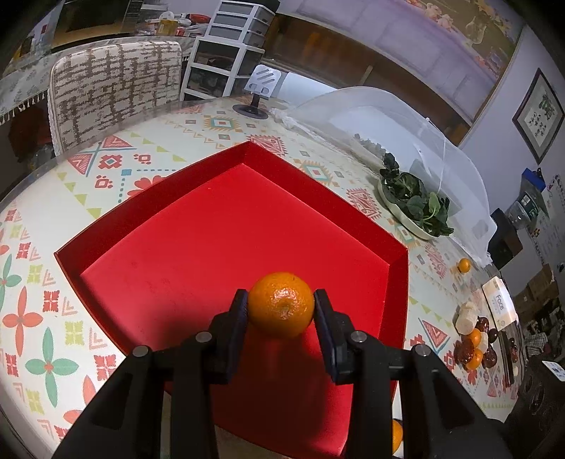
Which side edge of the image, left or right, would the red tray located at <148, 197> reach first if pushed sideways along the shortest route out?
Left.
If the orange mandarin located at <280, 303> were moved to exactly where the lone mandarin located at <464, 265> is, would it look bigger in the photo?
No.
Which side of the orange mandarin located at <280, 303>, right or left, should a spoon go if it must sit between the orange mandarin located at <280, 303> and the lone mandarin located at <464, 265> in the picture?
Right.
Scanning sideways across the image, starting from which edge, right or left, would the lone mandarin located at <464, 265> turn up later?
Left.
If a cord tied at the lens exactly reached the lone mandarin located at <464, 265>, would it be too short for the orange mandarin located at <280, 303>?
No.
